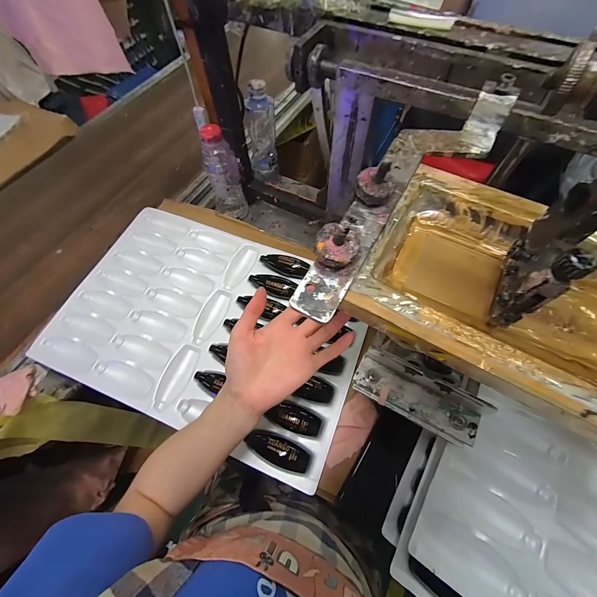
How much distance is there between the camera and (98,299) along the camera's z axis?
0.539m

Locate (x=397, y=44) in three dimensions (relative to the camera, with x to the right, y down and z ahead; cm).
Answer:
(10.3, -26.5, 29.2)

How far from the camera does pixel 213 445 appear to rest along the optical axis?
297 mm

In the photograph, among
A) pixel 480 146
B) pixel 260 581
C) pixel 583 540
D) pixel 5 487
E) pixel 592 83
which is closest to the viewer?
pixel 592 83

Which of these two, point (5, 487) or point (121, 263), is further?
point (5, 487)

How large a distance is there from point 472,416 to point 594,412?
158 millimetres

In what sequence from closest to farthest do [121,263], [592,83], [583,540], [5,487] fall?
[592,83] < [583,540] < [121,263] < [5,487]

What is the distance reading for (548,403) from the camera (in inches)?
6.58

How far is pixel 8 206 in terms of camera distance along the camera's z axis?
0.804m

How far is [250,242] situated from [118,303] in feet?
0.919

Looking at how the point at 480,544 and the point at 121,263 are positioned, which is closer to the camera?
the point at 480,544

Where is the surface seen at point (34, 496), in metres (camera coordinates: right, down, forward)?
(-0.680, 0.510, 0.722)

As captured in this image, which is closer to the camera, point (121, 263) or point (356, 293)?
point (356, 293)

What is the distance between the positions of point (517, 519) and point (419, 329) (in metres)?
0.306

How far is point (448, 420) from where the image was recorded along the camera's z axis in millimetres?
309

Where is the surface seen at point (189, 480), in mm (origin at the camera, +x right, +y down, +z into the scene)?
(-122, 202, 311)

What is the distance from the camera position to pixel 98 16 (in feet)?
1.133

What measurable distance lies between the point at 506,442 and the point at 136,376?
55.3 cm

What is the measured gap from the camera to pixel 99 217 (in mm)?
746

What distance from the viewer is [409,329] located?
18.9 cm

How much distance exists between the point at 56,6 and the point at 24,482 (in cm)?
97.2

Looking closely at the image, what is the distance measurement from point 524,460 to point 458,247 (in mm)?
292

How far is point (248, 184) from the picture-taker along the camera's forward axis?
24.81 inches
